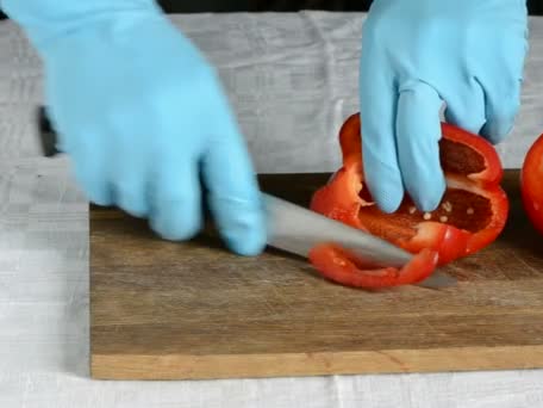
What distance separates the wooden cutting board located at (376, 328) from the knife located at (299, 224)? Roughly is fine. Around 8cm.
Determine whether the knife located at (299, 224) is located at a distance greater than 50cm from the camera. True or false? True.
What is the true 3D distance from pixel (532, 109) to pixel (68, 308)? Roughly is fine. Around 35cm.
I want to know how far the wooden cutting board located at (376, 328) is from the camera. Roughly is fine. Around 102cm.
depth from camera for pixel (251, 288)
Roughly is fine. Around 105cm.
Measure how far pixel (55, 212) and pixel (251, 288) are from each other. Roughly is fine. Around 15cm.
